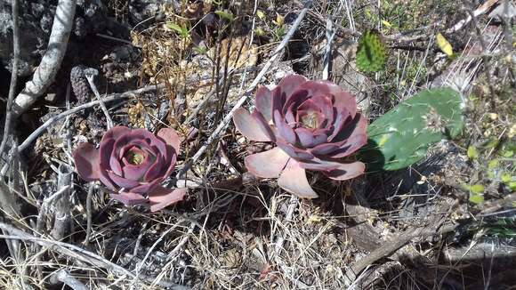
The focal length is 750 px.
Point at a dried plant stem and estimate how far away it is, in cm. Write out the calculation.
Location: (84, 107)
Opposite edges: (18, 146), (162, 84)
Apparent span = √((162 - 18)² + (146 - 84)²) = 157 px
True span ≈ 22.0 cm
Distance from the camera = focal length · true span / apparent span = 750 · 22.0 / 157 = 105.1 cm
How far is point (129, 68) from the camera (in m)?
1.227
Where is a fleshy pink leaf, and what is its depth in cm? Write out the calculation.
Location: (267, 163)
Opposite edges: (245, 167), (288, 157)
Apparent span = √((288 - 245)² + (167 - 157)²) = 44 px
True span ≈ 6.0 cm
Distance from the camera = focal length · true span / apparent span = 750 · 6.0 / 44 = 102.3 cm
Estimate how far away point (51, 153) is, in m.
1.127
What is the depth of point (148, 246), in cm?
111.7
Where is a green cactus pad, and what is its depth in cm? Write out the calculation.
Location: (412, 129)
Opposite edges: (363, 161), (460, 97)
Apparent span = √((460 - 363)² + (161 - 97)²) = 116 px
True span ≈ 16.7 cm
Distance from the camera = focal length · true span / apparent span = 750 · 16.7 / 116 = 108.0 cm
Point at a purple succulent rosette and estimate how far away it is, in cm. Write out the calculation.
Location: (302, 133)
Opposite edges: (235, 124), (366, 140)
Apparent span = √((366 - 235)² + (140 - 124)²) = 132 px
True span ≈ 17.9 cm
Distance from the camera = focal length · true span / apparent span = 750 · 17.9 / 132 = 101.7 cm
